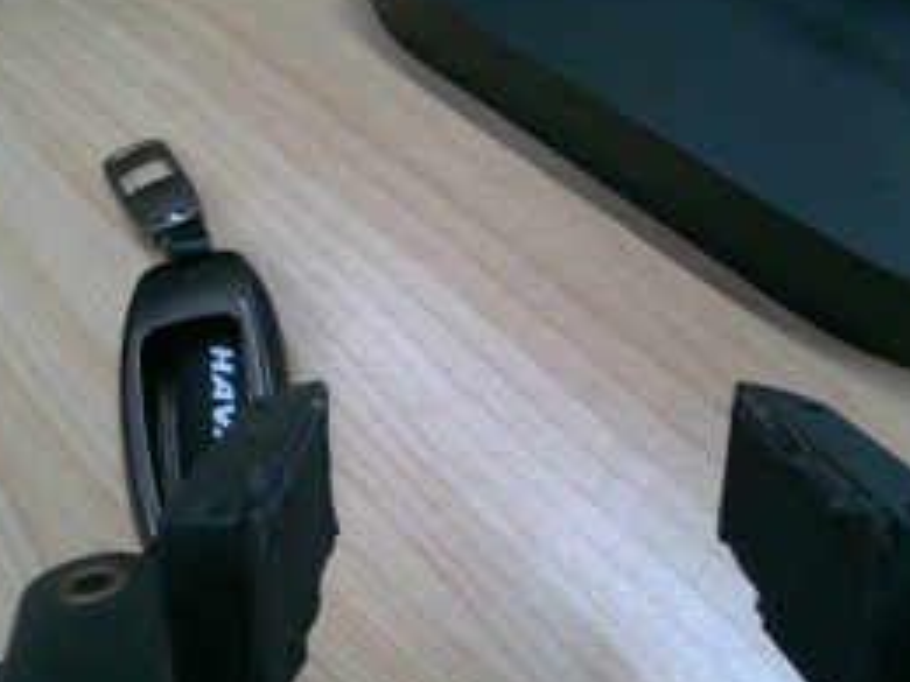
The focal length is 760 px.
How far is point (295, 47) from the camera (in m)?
0.26
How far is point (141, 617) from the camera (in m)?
0.06
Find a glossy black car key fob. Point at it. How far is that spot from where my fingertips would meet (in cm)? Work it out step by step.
Where the fingertips would meet: at (524, 438), depth ≈ 11.2 cm
Glossy black car key fob: at (204, 351), depth ≈ 18.8 cm
Ahead = object depth - fingertip depth = 18.8 - 11.2 = 7.6 cm
Right of the fingertips ≈ -7.3 cm
Down from the fingertips ≈ -1.7 cm
Total distance = √(ahead² + right² + down²) = √(7.6² + (-7.3)² + (-1.7)²) = 10.7 cm
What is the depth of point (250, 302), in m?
0.19
